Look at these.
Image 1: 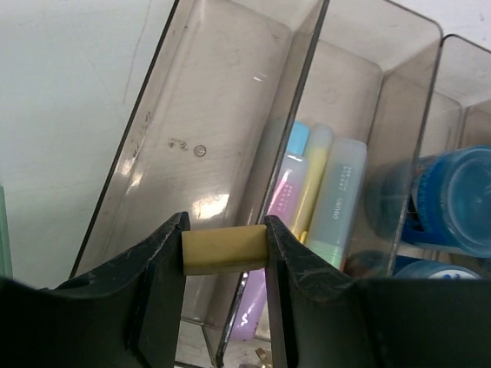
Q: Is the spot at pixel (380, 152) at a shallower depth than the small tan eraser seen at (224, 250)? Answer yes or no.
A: no
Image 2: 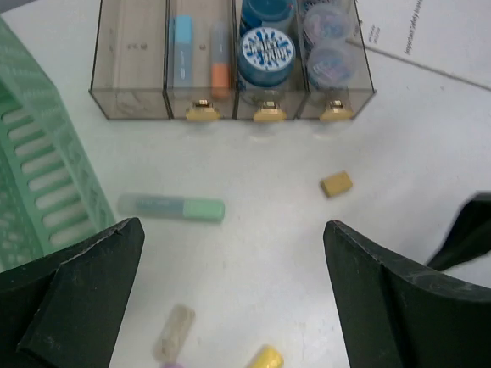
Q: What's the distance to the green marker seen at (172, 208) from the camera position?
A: around 37.1 cm
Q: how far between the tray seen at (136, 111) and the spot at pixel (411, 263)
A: around 36.5 cm
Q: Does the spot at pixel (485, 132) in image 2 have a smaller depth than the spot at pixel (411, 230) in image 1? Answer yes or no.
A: no
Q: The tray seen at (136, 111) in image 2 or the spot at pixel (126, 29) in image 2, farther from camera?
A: the spot at pixel (126, 29) in image 2
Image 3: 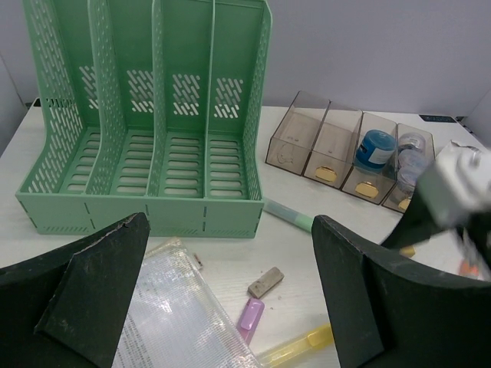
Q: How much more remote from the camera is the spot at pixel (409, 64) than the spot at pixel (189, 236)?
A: around 27.2 cm
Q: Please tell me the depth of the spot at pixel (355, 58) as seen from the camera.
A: around 71.0 cm
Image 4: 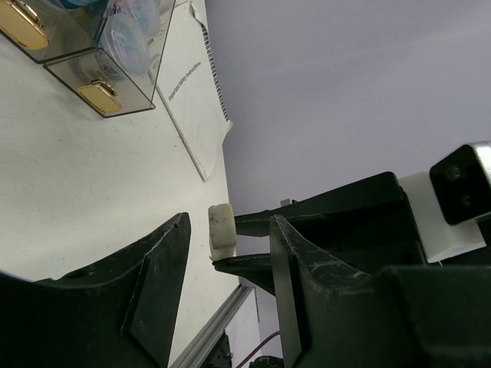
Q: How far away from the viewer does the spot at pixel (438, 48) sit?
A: around 57.0 cm
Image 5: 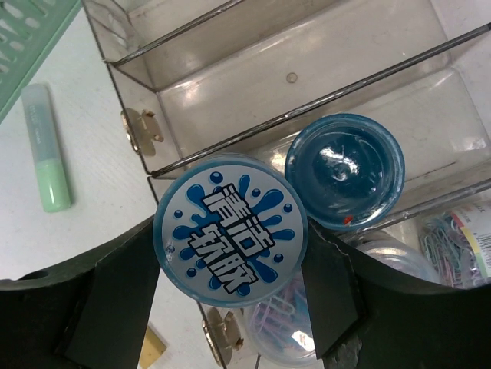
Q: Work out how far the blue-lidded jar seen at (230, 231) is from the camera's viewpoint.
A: around 11.9 cm
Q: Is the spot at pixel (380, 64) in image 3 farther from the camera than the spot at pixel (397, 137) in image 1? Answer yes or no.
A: yes
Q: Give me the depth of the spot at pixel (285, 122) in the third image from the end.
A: around 66.5 cm
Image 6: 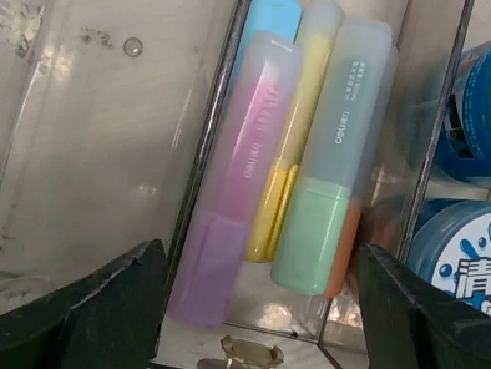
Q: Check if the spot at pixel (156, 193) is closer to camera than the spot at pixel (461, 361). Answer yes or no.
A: no
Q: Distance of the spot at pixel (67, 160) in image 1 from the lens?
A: around 21.4 cm
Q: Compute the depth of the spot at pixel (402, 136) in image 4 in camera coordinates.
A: around 60.3 cm
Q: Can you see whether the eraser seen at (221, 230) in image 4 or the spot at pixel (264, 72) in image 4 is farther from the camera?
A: the spot at pixel (264, 72) in image 4
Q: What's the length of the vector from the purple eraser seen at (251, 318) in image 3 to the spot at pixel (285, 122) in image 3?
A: around 42.9 cm
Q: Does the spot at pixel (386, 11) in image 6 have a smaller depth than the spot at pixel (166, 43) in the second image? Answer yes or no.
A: yes
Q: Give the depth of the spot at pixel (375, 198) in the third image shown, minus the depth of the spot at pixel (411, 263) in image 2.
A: 47.2 cm
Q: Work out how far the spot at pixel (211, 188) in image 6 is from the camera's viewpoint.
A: around 19.3 cm
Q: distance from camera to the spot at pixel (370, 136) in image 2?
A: around 43.7 cm
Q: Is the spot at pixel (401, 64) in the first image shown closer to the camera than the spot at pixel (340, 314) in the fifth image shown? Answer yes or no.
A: no
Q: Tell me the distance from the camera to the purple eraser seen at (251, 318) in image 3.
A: around 38.0 cm
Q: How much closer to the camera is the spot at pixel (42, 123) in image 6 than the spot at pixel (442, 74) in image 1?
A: 3.5 cm
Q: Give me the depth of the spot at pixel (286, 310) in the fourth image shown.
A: around 9.8 cm
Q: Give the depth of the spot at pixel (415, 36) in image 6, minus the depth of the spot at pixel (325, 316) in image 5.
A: 11.2 cm
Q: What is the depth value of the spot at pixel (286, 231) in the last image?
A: around 19.6 cm
